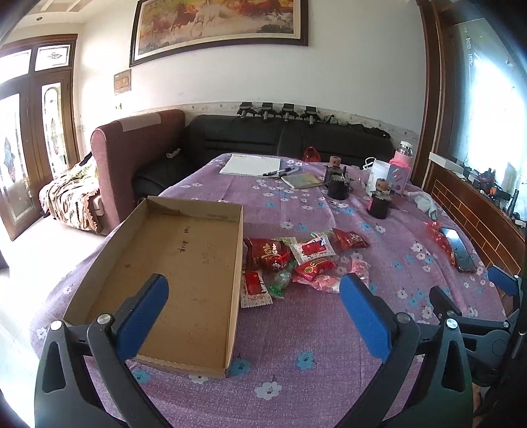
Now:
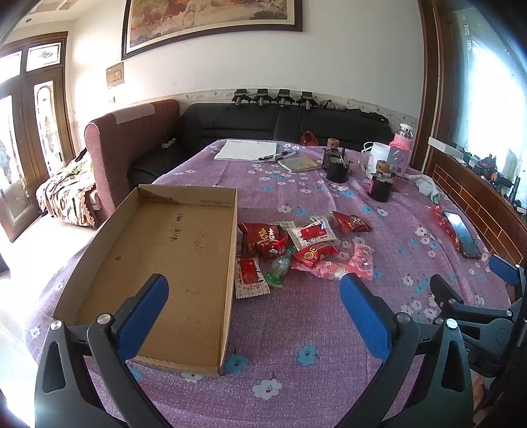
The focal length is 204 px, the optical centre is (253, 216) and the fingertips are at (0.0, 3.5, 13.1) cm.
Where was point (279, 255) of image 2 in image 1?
[281, 269]
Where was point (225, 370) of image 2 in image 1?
[229, 373]
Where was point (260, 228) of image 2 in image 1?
[264, 243]
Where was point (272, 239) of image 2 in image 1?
[275, 254]
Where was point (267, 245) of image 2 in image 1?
[270, 259]
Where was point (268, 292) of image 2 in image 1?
[270, 303]
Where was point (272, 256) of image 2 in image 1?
[275, 270]
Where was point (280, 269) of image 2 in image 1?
[281, 282]
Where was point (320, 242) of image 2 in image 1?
[320, 257]
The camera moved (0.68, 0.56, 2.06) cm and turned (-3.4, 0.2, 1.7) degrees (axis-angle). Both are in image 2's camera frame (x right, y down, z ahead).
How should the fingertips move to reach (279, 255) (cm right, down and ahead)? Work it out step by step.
Match in image 1: (281, 269)
Lens distortion: small
With the camera's turn undone = (281, 269) rotated by (3.4, -0.2, -1.7) degrees = (281, 255)
Disparity in x = 281 - 279 = 2 px, too small to triangulate
Estimated depth: about 26.9 cm
Right of the camera: about 3.4 cm
Down from the camera: about 5.3 cm
From the fingertips = (right, down, depth) - fingertips = (3.4, 5.3, 26.9) - (0.0, 3.5, 13.1) = (3.4, 1.8, 13.8) cm
If I closed now, would that point be between the fingertips? no
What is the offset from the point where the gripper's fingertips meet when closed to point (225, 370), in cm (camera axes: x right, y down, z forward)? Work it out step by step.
Match in image 1: (229, 373)
Lens distortion: too large to triangulate
Estimated depth: about 15.4 cm
Right of the camera: about -2.8 cm
Down from the camera: about 15.0 cm
From the fingertips = (right, down, depth) - fingertips = (-2.8, 15.0, 15.4) - (0.0, 3.5, 13.1) = (-2.8, 11.5, 2.3) cm
If I closed now, would that point be between the fingertips? no
